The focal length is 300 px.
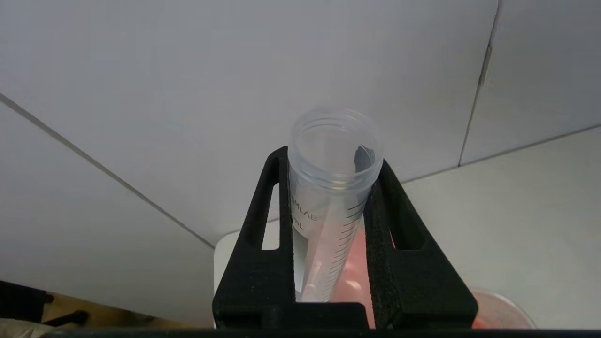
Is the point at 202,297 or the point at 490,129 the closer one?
the point at 490,129

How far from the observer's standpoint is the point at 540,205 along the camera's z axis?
0.375 meters

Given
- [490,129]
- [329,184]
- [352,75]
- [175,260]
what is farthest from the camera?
[175,260]

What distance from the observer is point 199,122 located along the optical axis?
0.290 m

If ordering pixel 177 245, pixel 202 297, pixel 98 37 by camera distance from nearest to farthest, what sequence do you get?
pixel 98 37 → pixel 177 245 → pixel 202 297

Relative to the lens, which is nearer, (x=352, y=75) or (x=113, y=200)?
(x=352, y=75)

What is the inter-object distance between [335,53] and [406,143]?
6.75 inches

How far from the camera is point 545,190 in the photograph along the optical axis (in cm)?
38.3

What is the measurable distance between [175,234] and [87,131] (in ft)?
0.732

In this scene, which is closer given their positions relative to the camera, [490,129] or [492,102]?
[492,102]

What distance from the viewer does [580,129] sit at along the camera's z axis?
0.417 m

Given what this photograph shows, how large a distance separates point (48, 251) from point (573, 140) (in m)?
0.763

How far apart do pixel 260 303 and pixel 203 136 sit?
26.1 centimetres

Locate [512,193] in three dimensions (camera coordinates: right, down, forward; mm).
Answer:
(282, 35, 393)

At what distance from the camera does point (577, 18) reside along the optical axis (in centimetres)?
27.3

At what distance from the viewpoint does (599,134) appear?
401 mm

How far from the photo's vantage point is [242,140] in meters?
0.319

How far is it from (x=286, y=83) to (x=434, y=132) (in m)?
0.202

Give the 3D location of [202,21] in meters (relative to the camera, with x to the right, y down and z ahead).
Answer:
(-0.069, -0.105, 0.218)

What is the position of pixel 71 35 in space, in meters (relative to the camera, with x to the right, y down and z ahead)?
(-0.158, -0.092, 0.210)

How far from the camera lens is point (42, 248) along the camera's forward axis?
0.437 m

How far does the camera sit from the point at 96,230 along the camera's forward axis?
41.4 cm

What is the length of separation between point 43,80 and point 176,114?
0.098 meters
